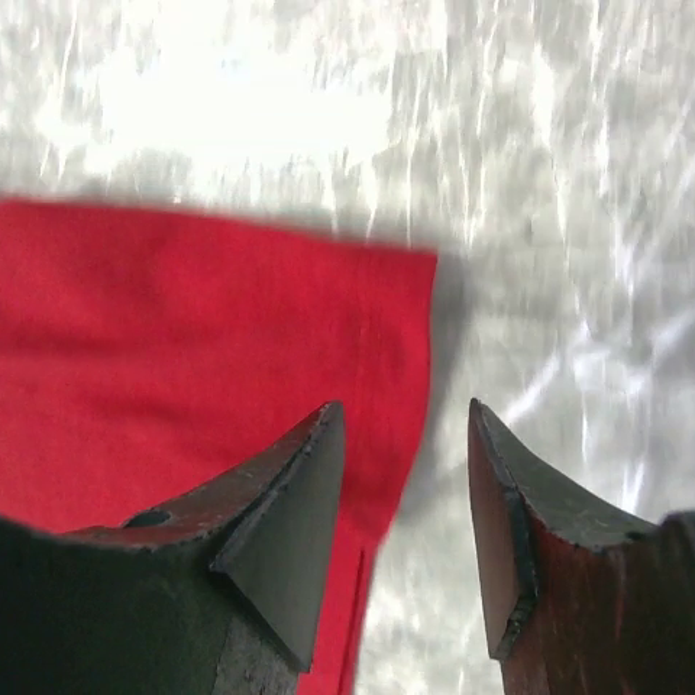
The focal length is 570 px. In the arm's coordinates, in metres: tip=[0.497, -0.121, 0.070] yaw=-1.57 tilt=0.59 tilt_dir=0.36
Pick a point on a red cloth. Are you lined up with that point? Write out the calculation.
Red cloth: pixel (133, 348)
Spot straight below the gripper: (445, 349)
Gap right in the image ≈ -0.122 m
Gap up in the image ≈ -0.007 m
Image right, in the arm's axes = (cos(yaw), sin(yaw)) = (cos(-1.57), sin(-1.57)) = (0.001, -1.000)
Image up, in the arm's axes = (-sin(yaw), cos(yaw)) = (1.000, 0.001)
Move = gap right * image right + gap up * image up = -0.122 * (0.001, -1.000) + (-0.007) * (1.000, 0.001) = (-0.007, 0.122) m
New position = tip + move = (0.497, -0.121) + (-0.007, 0.122) = (0.490, 0.001) m
Length of the move = sqrt((-0.007)^2 + 0.122^2) = 0.122 m
Lined up (within 0.02 m)? 0.122 >= 0.02, so no
